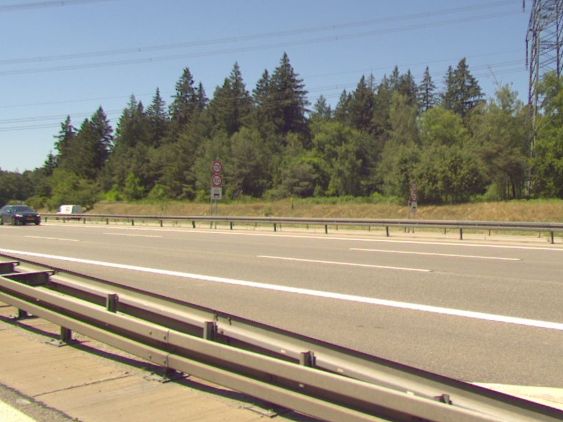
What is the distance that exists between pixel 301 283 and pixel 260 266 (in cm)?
351

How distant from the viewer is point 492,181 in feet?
218

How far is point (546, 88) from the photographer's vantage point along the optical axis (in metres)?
68.6

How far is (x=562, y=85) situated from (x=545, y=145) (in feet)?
22.2

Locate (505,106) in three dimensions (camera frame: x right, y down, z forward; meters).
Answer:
(25.61, -11.54, 69.09)

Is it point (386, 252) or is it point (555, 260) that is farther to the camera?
point (386, 252)

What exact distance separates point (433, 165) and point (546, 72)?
672 inches

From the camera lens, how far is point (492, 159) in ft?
220

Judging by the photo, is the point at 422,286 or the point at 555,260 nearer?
the point at 422,286

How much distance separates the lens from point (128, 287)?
38.9ft

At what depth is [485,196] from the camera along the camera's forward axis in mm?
70186

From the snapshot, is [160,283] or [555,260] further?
[555,260]

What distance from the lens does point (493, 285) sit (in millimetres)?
10877

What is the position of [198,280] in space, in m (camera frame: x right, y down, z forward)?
(-1.58, 1.31, 12.64)

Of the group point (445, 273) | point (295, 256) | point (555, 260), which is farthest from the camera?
point (295, 256)

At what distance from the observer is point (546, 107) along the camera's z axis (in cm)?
6771

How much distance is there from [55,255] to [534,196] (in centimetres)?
5832

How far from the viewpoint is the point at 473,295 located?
9.84 metres

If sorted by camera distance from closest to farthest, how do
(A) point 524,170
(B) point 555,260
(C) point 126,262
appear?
(B) point 555,260
(C) point 126,262
(A) point 524,170

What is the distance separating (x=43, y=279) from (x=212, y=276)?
193 inches

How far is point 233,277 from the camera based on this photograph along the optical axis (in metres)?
13.0

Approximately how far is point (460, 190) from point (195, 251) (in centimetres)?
4991

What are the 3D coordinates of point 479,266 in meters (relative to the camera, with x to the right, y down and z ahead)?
(4.57, 1.25, 14.06)
